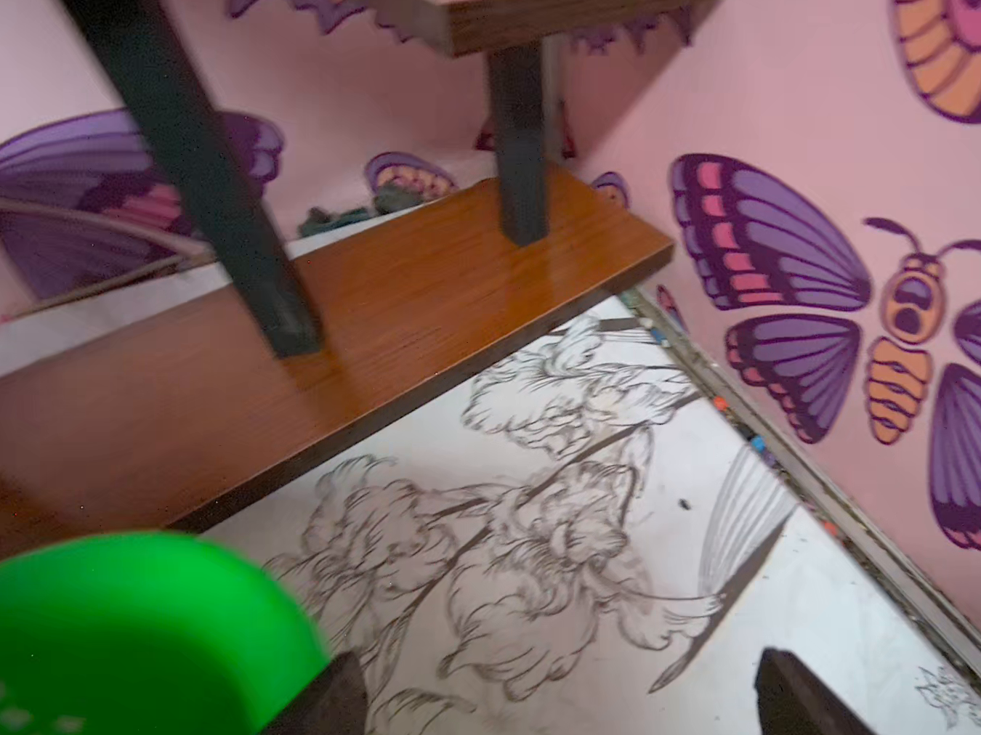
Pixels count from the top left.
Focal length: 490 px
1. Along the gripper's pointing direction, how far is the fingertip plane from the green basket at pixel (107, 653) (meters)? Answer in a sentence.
Counting only the direction the gripper points, the green basket is ahead of the jaw tips by 0.020 m.
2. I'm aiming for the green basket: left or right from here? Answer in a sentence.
For alignment with the green basket, the direction of travel is left.
